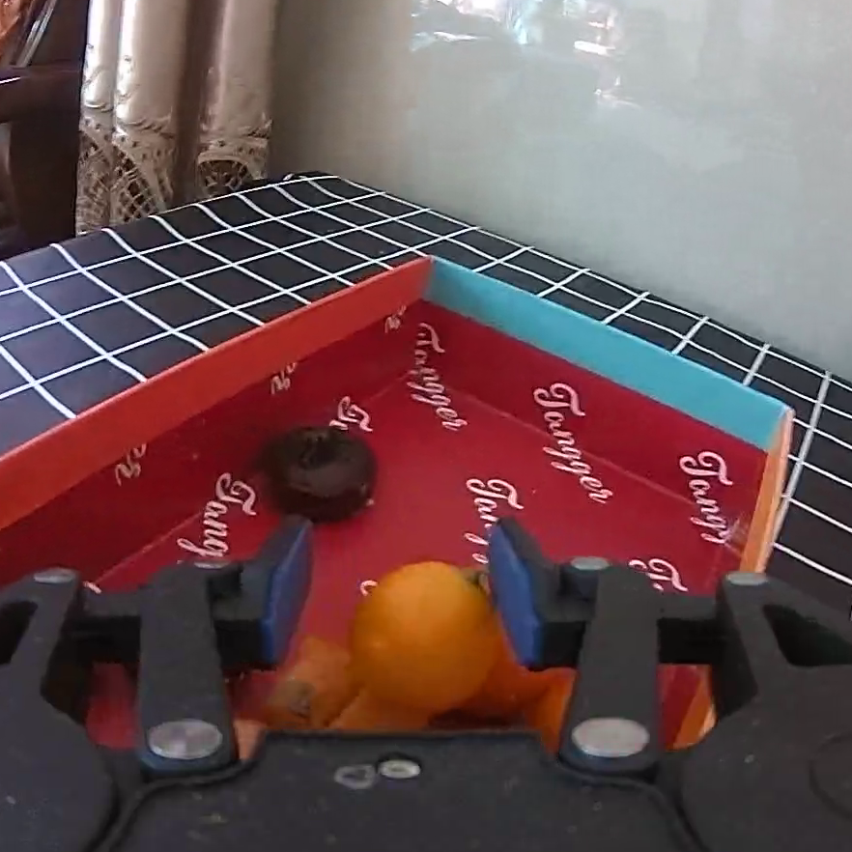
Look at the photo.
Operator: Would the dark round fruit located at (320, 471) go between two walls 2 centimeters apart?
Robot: No.
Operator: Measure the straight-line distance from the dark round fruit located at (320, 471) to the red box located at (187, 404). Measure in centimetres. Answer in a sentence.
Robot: The real-world distance between the dark round fruit located at (320, 471) and the red box located at (187, 404) is approximately 5.0 centimeters.
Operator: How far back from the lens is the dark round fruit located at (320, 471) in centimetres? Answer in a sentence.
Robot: Relative to the camera, the dark round fruit located at (320, 471) sits at a depth of 23.3 centimeters.
